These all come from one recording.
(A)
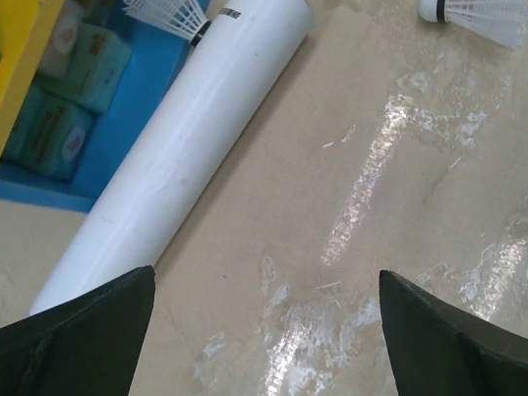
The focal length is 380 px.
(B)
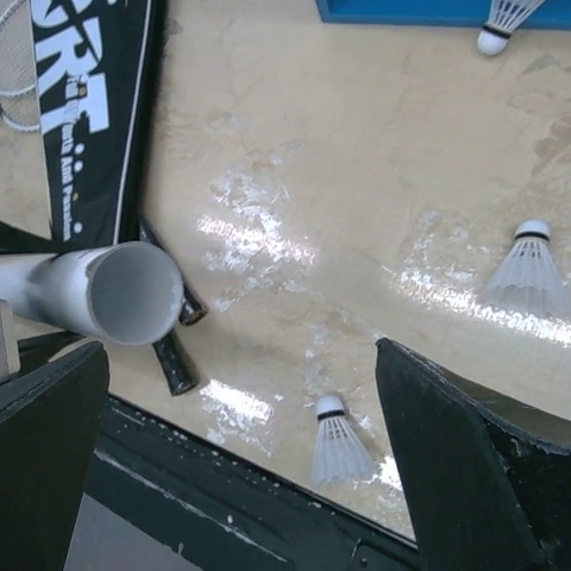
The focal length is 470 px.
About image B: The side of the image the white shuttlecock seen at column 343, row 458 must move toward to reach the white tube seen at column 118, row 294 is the left.
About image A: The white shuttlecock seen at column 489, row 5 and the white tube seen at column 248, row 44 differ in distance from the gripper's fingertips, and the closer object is the white tube.
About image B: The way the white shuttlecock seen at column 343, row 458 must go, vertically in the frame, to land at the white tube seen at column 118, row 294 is up.
